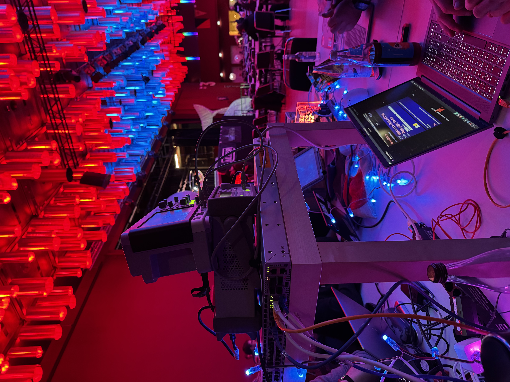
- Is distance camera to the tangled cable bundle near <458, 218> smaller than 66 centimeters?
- nope
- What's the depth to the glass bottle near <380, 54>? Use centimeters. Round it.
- 100 centimeters
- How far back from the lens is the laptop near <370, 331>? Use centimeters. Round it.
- 102 centimeters
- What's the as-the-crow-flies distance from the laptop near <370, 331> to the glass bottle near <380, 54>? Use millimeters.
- 766 millimeters
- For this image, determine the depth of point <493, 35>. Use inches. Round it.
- 29 inches
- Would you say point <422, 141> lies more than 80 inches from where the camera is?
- nope
